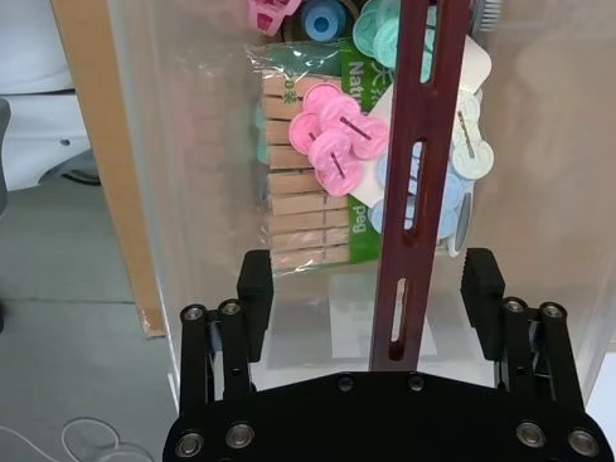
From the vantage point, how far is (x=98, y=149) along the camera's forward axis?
34.3 centimetres

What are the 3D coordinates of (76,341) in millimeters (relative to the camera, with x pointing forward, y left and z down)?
(1093, 498, 238)

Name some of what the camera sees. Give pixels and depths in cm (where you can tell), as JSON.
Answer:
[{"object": "handle", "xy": [431, 102], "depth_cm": 14.8}, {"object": "basket", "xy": [588, 165]}]

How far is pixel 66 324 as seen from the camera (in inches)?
42.16

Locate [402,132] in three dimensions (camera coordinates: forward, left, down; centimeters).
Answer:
(15.6, -3.0, -3.2)

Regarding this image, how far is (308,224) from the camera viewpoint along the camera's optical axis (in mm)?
328

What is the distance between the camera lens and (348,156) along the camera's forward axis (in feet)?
0.923

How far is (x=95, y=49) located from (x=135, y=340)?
885mm

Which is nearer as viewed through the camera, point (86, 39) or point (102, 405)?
point (86, 39)

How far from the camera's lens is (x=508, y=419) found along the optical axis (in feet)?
0.365

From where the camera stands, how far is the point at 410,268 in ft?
0.561

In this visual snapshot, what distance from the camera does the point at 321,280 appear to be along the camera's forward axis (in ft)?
1.146

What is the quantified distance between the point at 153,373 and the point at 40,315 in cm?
26.4

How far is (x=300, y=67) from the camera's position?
0.278 m

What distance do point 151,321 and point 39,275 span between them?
0.733 metres

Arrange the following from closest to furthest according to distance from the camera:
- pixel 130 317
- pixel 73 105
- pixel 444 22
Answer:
pixel 444 22, pixel 73 105, pixel 130 317

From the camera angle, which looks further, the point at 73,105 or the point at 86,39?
the point at 73,105

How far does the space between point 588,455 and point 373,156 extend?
0.206 meters
